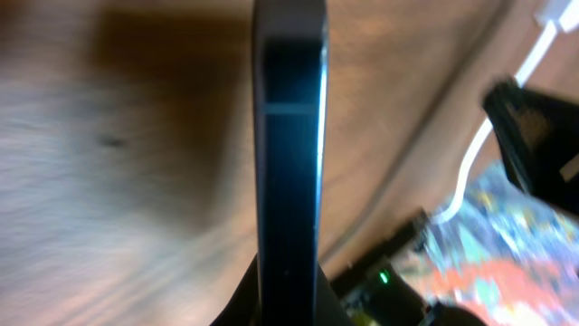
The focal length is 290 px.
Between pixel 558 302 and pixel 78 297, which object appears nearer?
pixel 78 297

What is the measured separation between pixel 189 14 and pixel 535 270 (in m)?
1.031

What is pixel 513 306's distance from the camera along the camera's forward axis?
0.867 metres

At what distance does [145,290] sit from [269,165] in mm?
138

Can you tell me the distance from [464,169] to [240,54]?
0.490 m

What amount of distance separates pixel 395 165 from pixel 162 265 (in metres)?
0.214

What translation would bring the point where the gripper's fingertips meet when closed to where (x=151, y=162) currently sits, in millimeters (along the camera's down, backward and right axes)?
(-34, -15, -51)

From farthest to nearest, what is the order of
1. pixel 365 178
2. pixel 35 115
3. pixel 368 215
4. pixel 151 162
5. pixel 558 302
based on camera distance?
pixel 558 302, pixel 368 215, pixel 365 178, pixel 151 162, pixel 35 115

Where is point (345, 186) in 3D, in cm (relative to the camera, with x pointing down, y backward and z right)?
(1.8, -23.2, 4.3)

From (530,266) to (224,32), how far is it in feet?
3.323

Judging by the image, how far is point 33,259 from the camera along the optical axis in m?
0.102

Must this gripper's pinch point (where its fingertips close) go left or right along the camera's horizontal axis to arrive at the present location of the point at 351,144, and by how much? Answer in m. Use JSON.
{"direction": "right", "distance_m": 0.043}

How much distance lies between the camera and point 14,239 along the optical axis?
9.5 cm

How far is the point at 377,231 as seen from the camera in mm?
365

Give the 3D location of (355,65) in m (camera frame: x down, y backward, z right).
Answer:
(-0.052, -0.155, 0.035)

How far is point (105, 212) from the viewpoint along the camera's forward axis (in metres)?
0.110

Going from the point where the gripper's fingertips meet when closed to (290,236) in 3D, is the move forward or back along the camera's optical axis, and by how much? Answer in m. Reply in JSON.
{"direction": "back", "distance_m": 0.040}

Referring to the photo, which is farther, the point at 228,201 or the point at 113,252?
the point at 228,201

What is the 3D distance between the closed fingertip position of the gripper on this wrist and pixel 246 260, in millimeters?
111

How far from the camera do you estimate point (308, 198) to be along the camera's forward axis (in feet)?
0.175

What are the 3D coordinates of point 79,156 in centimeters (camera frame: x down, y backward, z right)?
(-0.2, -9.3, -6.7)

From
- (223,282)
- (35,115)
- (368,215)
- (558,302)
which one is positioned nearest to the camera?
(35,115)

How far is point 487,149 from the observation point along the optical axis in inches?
20.17

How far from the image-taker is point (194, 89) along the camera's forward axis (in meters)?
0.105

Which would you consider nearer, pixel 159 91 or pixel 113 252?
pixel 159 91

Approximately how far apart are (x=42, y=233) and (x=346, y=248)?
0.914 ft

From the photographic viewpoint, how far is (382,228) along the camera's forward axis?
36.9 cm
